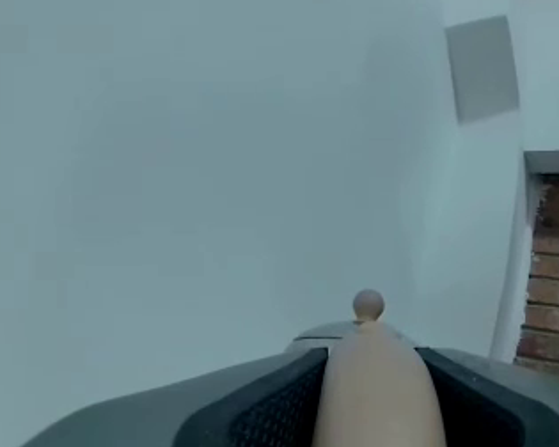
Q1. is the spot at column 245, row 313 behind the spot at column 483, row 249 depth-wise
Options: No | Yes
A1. No

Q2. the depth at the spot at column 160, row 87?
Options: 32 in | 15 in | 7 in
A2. 7 in

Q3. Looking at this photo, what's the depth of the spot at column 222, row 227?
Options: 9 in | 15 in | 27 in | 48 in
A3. 9 in

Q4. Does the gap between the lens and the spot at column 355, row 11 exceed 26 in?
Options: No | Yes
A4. No

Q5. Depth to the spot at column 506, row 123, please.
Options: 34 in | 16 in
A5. 16 in

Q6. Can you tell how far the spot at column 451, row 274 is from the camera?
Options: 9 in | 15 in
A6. 15 in

